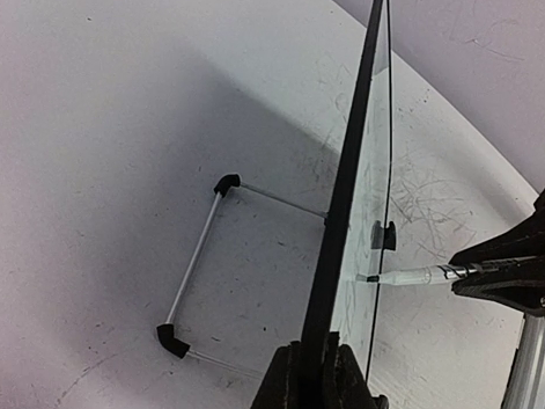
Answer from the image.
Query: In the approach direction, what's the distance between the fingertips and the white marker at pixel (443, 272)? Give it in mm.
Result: 98
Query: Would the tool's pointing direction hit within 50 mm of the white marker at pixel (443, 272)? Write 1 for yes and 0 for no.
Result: 0
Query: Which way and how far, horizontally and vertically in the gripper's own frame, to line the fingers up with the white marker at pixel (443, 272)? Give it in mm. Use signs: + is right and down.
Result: [71, 60]
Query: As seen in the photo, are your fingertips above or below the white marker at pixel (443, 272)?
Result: below
